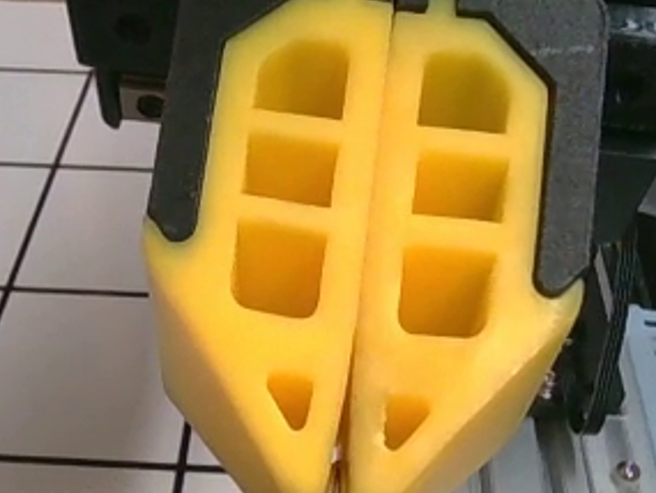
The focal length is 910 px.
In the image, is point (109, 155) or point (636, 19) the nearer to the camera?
point (636, 19)

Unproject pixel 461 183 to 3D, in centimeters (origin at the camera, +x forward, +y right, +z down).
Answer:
(11.0, 1.6, -0.7)

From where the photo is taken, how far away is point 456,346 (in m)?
0.10

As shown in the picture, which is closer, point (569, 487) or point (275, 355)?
point (275, 355)

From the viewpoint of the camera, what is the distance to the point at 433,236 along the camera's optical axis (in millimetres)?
105

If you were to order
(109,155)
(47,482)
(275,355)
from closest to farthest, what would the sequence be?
(275,355)
(47,482)
(109,155)

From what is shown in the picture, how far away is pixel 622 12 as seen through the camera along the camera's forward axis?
5.72 inches

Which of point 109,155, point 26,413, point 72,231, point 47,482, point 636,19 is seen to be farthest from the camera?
point 109,155

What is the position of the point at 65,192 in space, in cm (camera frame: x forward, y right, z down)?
(50.2, -14.5, -3.0)

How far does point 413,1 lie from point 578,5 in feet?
0.07

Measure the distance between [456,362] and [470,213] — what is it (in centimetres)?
2.1

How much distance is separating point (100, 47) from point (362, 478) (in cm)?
9.0

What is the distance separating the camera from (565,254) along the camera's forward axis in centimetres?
10.4

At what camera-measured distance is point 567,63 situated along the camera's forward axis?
4.40 inches

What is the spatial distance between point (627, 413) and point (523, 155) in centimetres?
32.4

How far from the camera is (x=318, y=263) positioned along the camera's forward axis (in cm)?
10.6

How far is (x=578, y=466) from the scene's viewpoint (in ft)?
1.24

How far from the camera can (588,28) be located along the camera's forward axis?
114 mm

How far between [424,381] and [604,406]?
315 millimetres

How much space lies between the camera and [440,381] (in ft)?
0.33

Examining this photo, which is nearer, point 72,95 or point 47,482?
point 47,482

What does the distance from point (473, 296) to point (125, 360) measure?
327 mm

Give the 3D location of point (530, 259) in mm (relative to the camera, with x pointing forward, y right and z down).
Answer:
(105, 23, 2)
